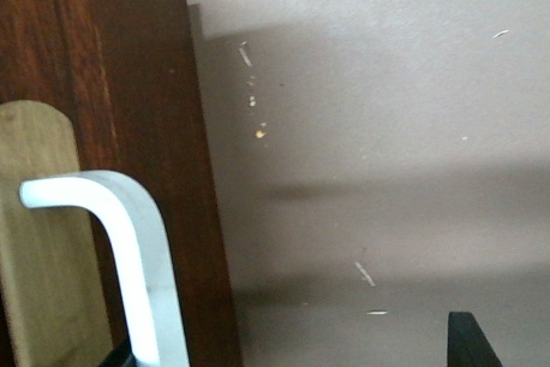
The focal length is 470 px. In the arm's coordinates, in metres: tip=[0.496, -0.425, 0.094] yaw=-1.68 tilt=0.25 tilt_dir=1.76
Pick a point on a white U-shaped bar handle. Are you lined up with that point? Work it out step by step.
White U-shaped bar handle: pixel (132, 276)
Going straight down, the gripper lands at: (366, 228)
Gap right in the picture ≈ -0.030 m
Gap up in the picture ≈ 0.038 m (as if seen from straight overhead; perspective puts the point's pixel below the landing spot)
Picture right, in the arm's axes = (cos(yaw), sin(yaw)) = (cos(-1.68), sin(-1.68)) = (-0.109, -0.994)
Picture up, in the arm's axes = (-sin(yaw), cos(yaw)) = (0.994, -0.109)
Move = gap right × picture right + gap up × picture up = -0.030 × (-0.109, -0.994) + 0.038 × (0.994, -0.109) = (0.041, 0.026) m
Goal = tip + move = (0.496, -0.425) + (0.041, 0.026) = (0.537, -0.399) m
Length of the move = √(0.041² + 0.026²) = 0.049 m
Lined up (within 0.02 m)? 0.049 ≥ 0.02, so no
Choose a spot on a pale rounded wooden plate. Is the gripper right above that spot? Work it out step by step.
Pale rounded wooden plate: pixel (30, 237)
Going straight down, the gripper lands at: (366, 228)
Gap right in the picture ≈ -0.065 m
Gap up in the picture ≈ 0.044 m
Picture right, in the arm's axes = (cos(yaw), sin(yaw)) = (cos(-1.68), sin(-1.68)) = (-0.109, -0.994)
Picture up, in the arm's axes = (-sin(yaw), cos(yaw)) = (0.994, -0.109)
Move = gap right × picture right + gap up × picture up = -0.065 × (-0.109, -0.994) + 0.044 × (0.994, -0.109) = (0.051, 0.060) m
Goal = tip + move = (0.496, -0.425) + (0.051, 0.060) = (0.547, -0.365) m
Length of the move = √(0.051² + 0.060²) = 0.079 m
Lined up (within 0.02 m)? 0.079 ≥ 0.02, so no
